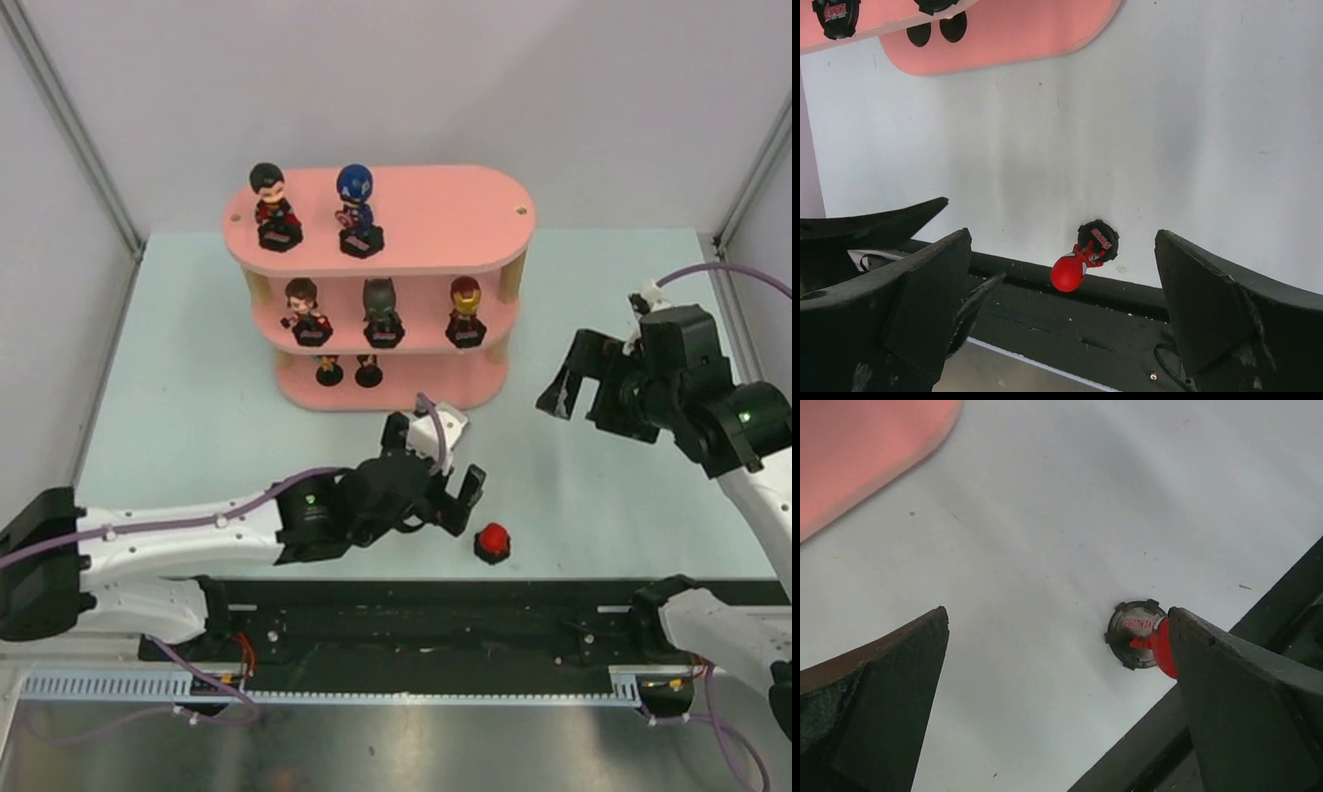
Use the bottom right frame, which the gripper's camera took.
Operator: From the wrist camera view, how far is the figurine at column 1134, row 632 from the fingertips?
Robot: about 169mm
